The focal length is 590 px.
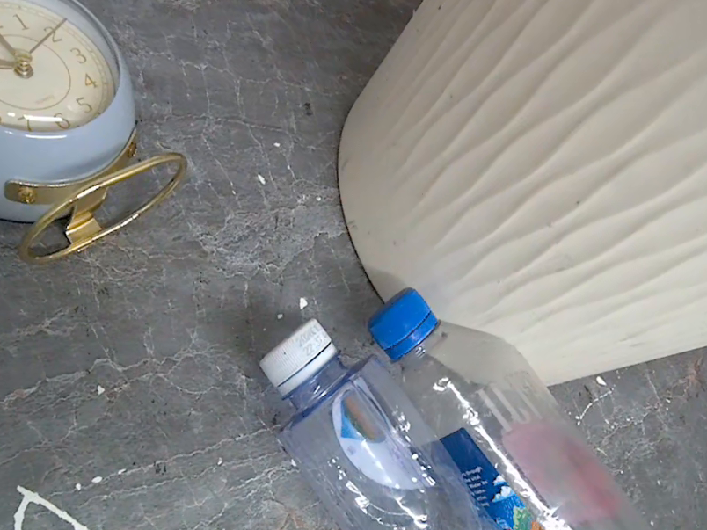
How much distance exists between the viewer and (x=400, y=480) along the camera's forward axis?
0.237 m

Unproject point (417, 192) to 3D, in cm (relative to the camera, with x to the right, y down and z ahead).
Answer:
(2.9, -3.1, 29.7)

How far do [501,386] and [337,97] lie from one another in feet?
0.665

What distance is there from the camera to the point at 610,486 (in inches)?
11.37

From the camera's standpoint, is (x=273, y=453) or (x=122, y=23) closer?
(x=273, y=453)

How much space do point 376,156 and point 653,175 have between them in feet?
0.461

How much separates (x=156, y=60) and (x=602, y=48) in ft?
0.717

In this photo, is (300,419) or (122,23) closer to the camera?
(300,419)

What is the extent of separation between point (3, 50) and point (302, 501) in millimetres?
212

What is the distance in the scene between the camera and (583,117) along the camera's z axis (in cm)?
22.7

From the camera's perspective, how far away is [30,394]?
0.720ft

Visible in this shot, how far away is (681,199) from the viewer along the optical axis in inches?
8.64

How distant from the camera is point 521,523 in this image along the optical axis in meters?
0.266

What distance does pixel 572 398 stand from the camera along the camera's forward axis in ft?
1.306

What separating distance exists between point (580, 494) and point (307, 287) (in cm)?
16.2

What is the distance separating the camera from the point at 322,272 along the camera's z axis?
0.325m

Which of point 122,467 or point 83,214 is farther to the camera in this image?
point 83,214

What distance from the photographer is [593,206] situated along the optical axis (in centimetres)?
23.8

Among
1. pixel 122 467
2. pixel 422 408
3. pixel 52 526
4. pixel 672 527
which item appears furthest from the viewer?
pixel 672 527

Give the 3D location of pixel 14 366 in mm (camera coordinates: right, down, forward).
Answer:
(-135, 38, 220)

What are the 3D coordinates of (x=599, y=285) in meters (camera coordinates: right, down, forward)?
(0.101, 0.010, 0.258)

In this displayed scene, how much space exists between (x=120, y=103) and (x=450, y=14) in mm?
149

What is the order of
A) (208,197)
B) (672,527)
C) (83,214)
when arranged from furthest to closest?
(672,527)
(208,197)
(83,214)
